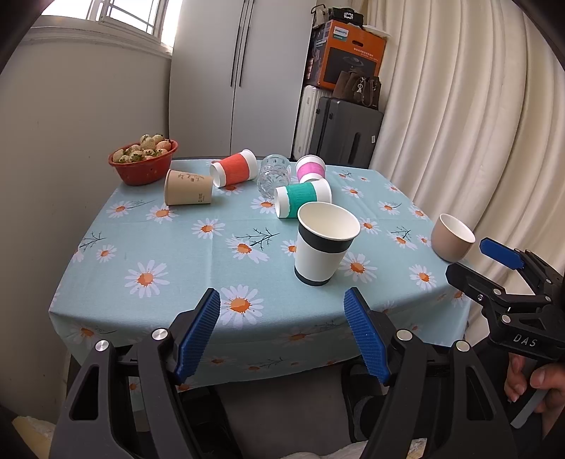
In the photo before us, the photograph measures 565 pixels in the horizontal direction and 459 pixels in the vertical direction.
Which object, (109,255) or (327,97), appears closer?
(109,255)

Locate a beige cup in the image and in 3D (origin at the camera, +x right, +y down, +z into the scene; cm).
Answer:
(451, 237), at (32.1, 0.1, 32.8)

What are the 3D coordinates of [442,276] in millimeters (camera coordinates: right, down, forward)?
(300, 75, 329)

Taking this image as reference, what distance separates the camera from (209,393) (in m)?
0.431

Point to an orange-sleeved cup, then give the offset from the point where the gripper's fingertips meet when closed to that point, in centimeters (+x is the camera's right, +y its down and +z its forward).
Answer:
(233, 171), offset (-10.6, -17.2, 30.6)

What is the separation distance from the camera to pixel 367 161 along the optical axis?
1.349 metres

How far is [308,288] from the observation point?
0.279m

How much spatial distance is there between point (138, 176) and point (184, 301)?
0.338m

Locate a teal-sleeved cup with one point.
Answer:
(303, 201)

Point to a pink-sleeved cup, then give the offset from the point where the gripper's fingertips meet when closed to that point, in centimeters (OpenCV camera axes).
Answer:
[310, 168], offset (5.8, -18.3, 32.7)

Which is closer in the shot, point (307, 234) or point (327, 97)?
point (307, 234)

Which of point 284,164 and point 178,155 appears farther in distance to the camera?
point 178,155

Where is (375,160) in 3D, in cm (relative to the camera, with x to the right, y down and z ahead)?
(60.8, -50.9, 130.1)

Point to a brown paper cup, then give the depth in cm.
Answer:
(189, 187), 35.4 cm

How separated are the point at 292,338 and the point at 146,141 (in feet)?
1.750

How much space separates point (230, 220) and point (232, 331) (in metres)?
0.204

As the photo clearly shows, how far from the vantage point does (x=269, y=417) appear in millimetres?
431

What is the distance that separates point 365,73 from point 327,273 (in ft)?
5.077

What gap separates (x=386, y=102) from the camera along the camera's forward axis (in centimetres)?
113.5

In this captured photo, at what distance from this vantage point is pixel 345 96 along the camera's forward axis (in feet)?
3.644

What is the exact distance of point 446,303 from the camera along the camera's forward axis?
36.3 cm

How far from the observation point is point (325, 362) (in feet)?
1.277

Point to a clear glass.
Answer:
[273,174]
